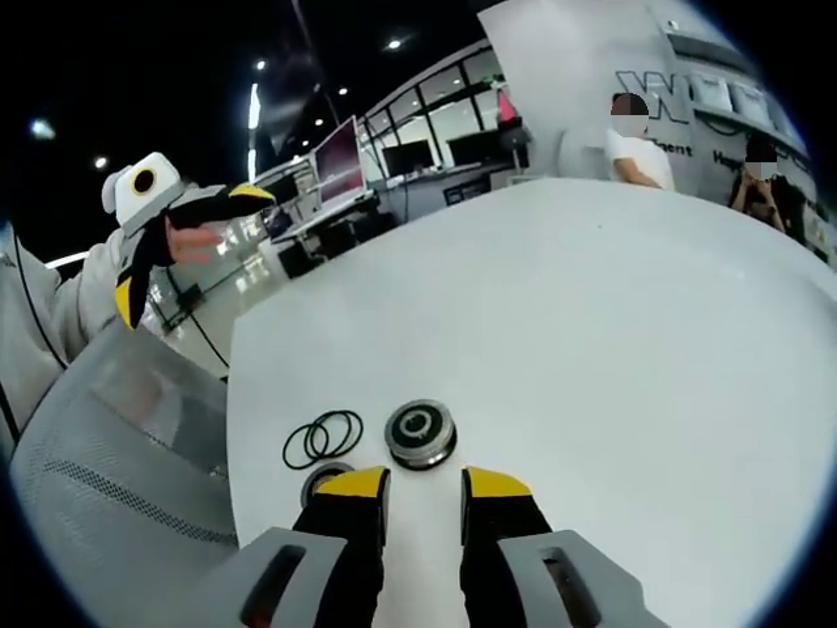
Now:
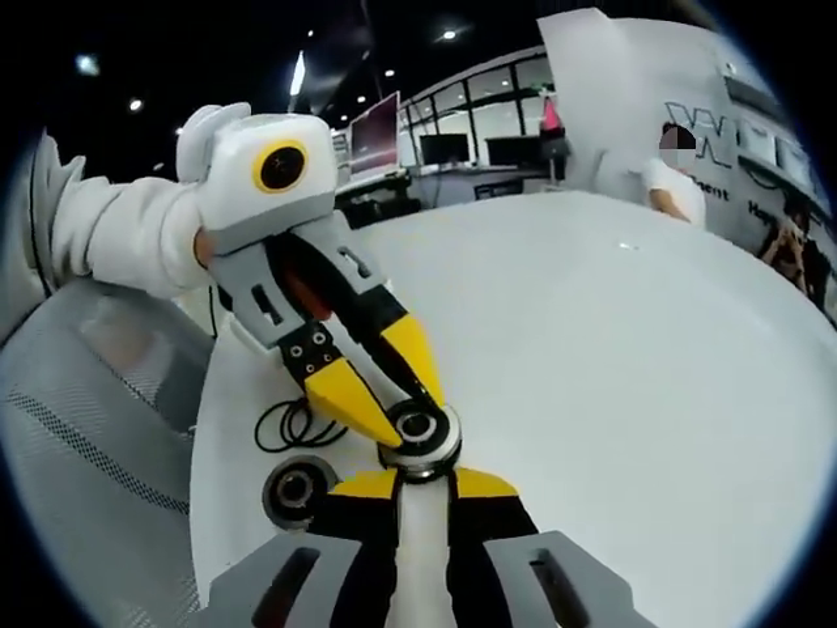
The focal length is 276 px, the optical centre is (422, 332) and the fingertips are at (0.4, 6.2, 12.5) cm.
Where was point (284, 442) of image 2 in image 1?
[309, 458]
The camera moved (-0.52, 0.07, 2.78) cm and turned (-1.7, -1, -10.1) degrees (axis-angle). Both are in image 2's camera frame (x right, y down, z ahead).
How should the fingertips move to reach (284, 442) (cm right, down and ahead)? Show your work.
Match in image 1: (309, 458)
Lens distortion: too large to triangulate
Depth by eye: about 14.7 cm
Right of the camera: about -8.6 cm
Down from the camera: about 6.9 cm
From the fingertips = (right, down, depth) - fingertips = (-8.6, 6.9, 14.7) - (0.4, 6.2, 12.5) = (-9.0, 0.7, 2.2) cm
Between the fingers? no
